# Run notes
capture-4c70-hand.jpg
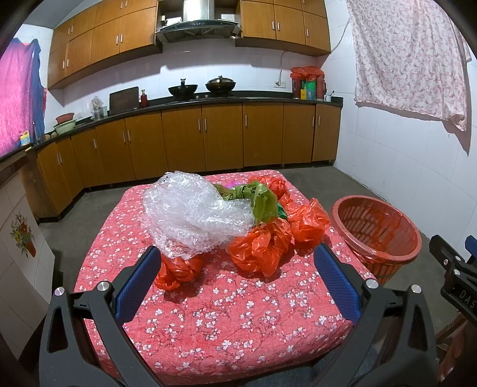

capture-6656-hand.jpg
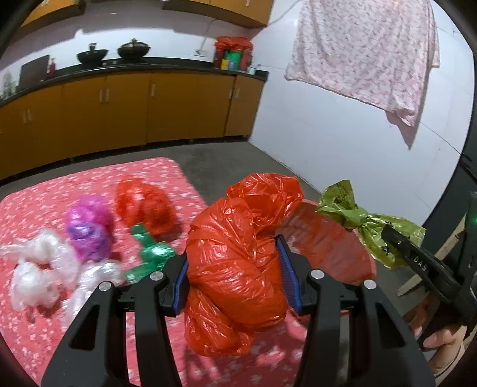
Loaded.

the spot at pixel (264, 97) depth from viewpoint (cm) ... 176.4
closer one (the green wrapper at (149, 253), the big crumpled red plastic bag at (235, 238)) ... big crumpled red plastic bag
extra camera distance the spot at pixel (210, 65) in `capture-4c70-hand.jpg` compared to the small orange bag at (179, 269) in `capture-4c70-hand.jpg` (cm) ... 155.4
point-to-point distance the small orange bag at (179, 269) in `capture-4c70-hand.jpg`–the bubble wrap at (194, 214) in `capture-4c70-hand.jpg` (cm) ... 7.7
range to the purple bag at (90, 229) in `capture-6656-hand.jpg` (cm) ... 15.5
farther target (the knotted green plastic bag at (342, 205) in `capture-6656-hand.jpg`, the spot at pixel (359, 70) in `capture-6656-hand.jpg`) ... spot at pixel (359, 70) in `capture-6656-hand.jpg`
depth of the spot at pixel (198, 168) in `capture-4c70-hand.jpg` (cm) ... 178.9
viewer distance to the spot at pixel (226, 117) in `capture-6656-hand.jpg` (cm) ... 174.1
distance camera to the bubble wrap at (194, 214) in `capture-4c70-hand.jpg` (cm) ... 24.6
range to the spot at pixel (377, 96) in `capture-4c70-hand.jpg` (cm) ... 114.0
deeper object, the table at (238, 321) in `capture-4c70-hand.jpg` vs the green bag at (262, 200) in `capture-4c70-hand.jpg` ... green bag
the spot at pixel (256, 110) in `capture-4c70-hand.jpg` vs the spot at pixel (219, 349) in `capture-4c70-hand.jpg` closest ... spot at pixel (219, 349) in `capture-4c70-hand.jpg`
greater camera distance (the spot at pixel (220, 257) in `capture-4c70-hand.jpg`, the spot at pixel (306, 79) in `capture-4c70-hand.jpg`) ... spot at pixel (306, 79) in `capture-4c70-hand.jpg`
